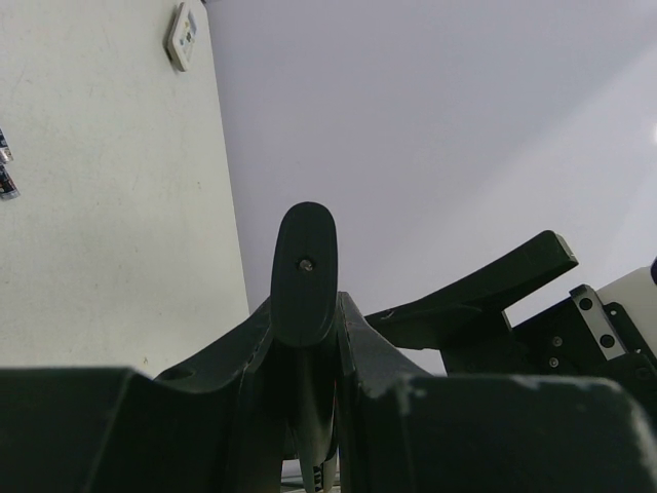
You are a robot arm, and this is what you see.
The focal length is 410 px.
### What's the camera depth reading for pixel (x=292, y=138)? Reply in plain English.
Somewhere near 84.6 cm.

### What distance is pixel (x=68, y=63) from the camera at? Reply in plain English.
Roughly 35.3 cm from the viewpoint.

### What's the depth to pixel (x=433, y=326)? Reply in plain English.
22.0 cm.

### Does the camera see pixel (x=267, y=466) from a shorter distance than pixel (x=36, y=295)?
Yes.

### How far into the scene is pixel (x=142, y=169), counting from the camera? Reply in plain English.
Depth: 46.3 cm.

